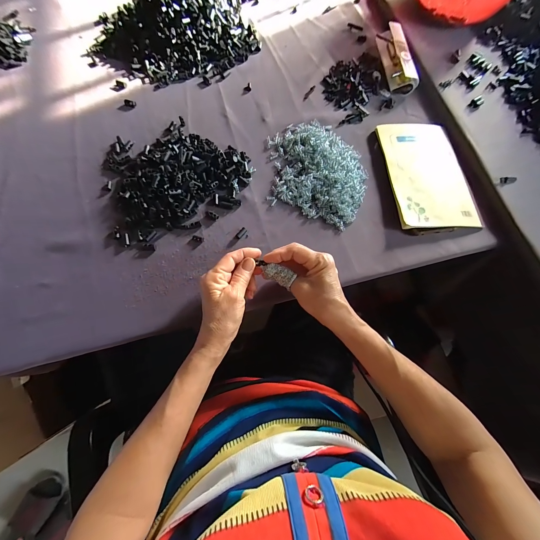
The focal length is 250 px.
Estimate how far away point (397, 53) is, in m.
0.472
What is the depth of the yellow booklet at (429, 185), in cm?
41.5
